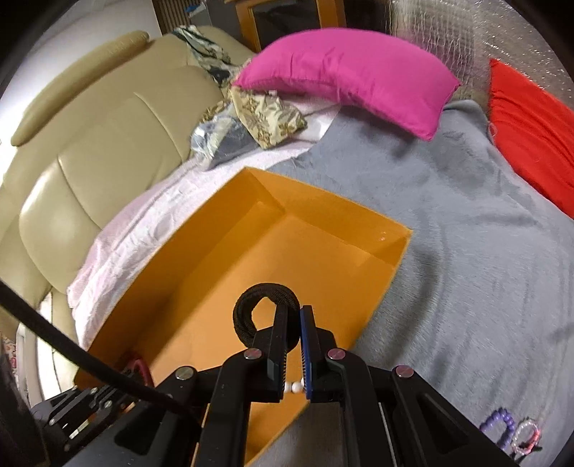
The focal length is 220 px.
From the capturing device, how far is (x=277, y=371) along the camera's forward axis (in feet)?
0.223

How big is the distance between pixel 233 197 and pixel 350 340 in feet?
0.656

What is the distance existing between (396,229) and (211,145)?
1.223 ft

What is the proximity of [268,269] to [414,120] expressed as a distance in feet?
0.809

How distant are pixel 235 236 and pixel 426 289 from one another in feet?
0.729

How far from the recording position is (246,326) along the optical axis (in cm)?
13.4

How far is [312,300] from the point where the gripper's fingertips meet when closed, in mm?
77

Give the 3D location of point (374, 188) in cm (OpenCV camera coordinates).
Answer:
(11.3, -8.7, 27.5)

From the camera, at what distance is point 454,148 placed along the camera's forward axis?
0.261 meters

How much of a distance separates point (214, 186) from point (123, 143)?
0.840 feet

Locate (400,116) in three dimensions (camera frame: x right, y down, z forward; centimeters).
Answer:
(13.1, -16.3, 20.3)

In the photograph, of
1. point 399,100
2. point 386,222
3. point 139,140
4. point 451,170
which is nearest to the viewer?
point 386,222

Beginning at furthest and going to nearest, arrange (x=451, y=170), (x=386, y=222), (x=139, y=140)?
(x=139, y=140)
(x=451, y=170)
(x=386, y=222)

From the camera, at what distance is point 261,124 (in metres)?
0.384

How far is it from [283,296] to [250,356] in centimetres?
6.4

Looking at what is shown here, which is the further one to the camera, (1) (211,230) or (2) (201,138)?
(2) (201,138)

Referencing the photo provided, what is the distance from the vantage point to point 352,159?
0.315m

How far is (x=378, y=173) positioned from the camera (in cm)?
29.1

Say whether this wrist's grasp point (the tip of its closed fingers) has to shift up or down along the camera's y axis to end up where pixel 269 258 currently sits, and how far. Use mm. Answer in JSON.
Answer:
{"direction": "up", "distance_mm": 30}

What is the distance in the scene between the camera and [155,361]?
0.190 meters

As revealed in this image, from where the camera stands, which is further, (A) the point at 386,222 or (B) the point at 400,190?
(B) the point at 400,190

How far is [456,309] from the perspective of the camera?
0.172 m

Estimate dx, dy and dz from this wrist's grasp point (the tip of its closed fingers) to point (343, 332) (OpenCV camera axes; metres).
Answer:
(0.045, 0.034, 0.051)

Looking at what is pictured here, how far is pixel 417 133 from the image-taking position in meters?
0.198

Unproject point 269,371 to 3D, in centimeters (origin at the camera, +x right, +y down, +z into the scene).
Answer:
(-0.8, 4.1, 6.9)

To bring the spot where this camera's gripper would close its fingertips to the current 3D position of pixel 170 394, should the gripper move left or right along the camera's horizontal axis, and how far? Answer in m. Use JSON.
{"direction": "left", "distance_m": 0.038}

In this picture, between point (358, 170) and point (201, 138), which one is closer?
point (358, 170)
